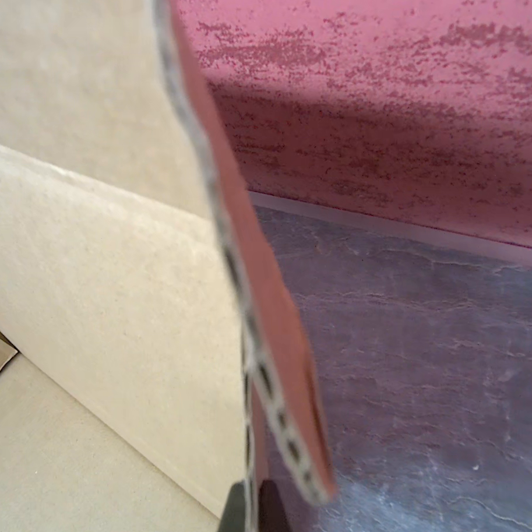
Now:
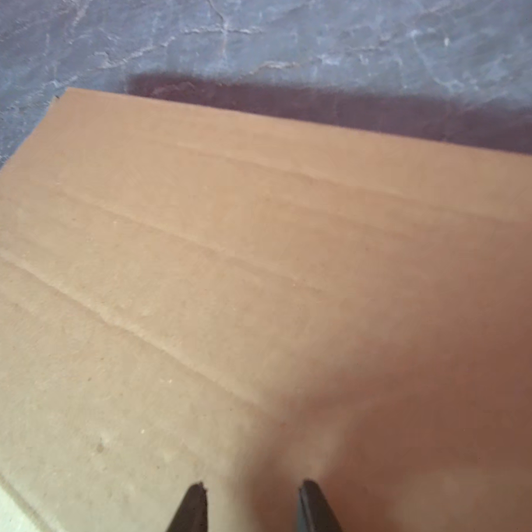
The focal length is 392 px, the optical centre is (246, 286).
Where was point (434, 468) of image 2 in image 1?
out of view
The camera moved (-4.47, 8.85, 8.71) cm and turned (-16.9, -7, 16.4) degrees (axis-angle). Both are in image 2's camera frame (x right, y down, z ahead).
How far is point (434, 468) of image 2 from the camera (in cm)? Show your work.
Same point in image 1: out of view, so can't triangulate
Depth by eye ≈ 9.3 cm
